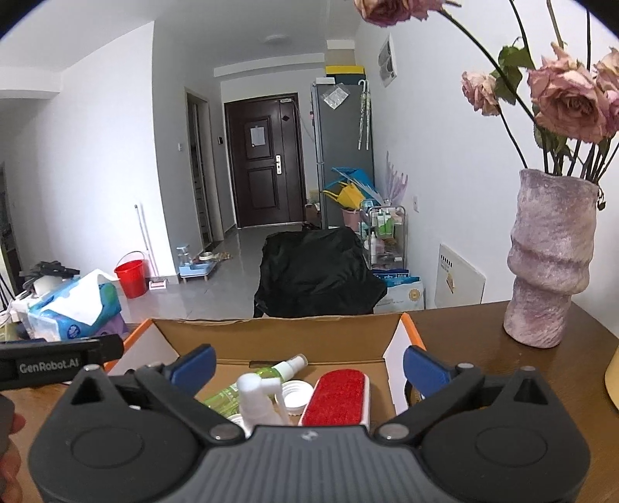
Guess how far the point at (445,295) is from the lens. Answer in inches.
Roughly 49.2 inches.
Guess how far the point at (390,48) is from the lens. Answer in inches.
Roughly 56.5 inches.
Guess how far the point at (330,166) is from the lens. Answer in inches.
Roughly 105.7 inches.
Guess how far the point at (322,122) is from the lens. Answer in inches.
Roughly 98.5 inches.
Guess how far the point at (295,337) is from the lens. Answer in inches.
Roughly 13.4 inches.
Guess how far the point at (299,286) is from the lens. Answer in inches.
Roughly 55.1 inches.
